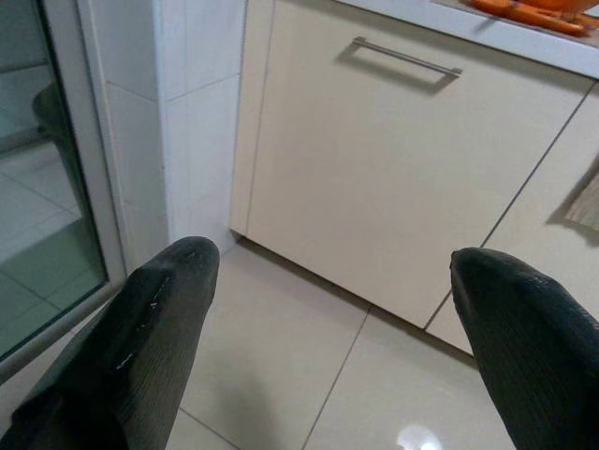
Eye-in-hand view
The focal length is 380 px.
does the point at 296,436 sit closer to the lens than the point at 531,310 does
no
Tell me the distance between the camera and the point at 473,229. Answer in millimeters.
approx. 792 mm
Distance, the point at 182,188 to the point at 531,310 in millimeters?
approx. 827 mm
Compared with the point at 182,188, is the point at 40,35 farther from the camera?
no
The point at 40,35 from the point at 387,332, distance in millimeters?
approx. 986 mm
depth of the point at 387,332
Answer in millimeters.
approx. 1041 mm
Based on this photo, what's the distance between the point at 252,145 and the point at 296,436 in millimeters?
approx. 668 mm
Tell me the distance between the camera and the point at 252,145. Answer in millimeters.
approx. 928 mm
